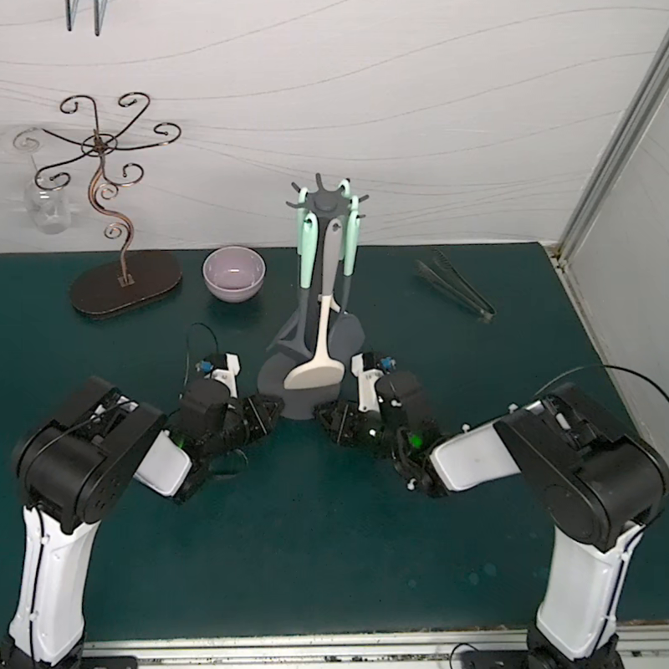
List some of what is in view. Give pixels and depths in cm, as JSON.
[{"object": "black tongs", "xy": [436, 268], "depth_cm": 122.1}]
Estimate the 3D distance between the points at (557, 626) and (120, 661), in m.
0.512
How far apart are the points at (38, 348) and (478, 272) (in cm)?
83.5
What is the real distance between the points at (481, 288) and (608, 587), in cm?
67.0
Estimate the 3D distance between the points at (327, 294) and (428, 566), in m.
0.412
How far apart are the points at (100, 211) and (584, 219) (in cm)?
91.1
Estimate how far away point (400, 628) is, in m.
0.800
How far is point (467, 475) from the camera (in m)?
0.696
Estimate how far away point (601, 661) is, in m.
0.662
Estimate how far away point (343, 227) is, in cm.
73.0
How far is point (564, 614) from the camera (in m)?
0.628
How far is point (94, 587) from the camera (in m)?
0.653
